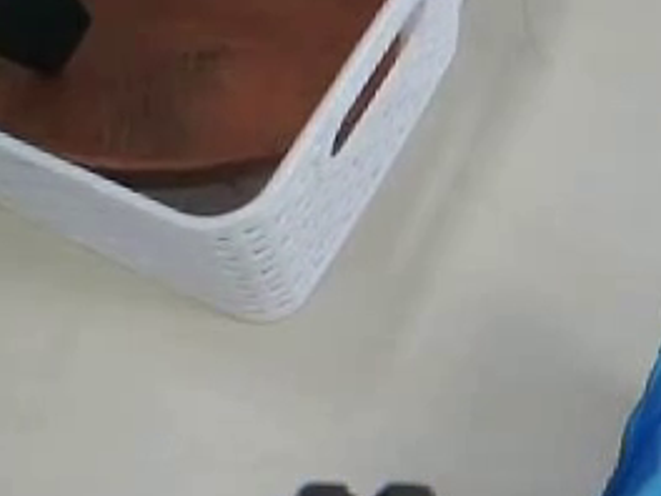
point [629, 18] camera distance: 0.41 m
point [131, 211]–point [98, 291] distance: 0.09 m
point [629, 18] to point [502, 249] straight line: 0.10 m
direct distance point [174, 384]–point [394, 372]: 0.07 m
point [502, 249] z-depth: 0.38 m
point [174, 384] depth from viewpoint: 0.38 m
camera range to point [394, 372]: 0.37 m
